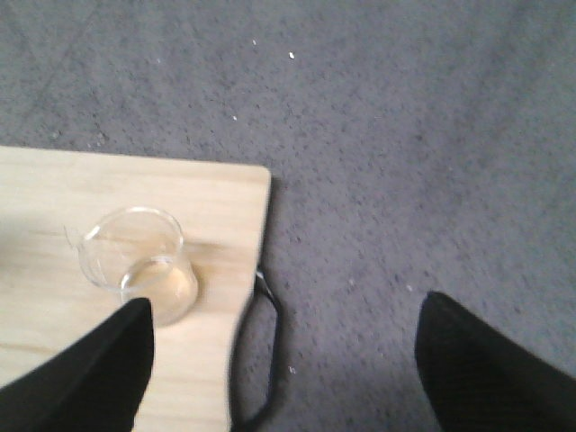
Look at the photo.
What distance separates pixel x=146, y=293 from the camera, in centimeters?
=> around 24.8 centimetres
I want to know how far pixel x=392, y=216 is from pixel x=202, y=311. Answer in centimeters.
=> around 15.0 centimetres
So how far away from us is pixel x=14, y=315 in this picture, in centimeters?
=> around 25.5 centimetres
